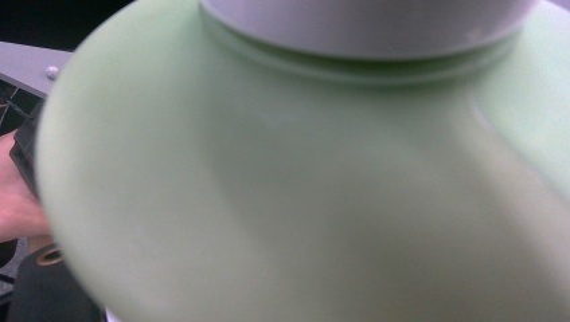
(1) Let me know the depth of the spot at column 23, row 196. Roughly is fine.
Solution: ~19 centimetres
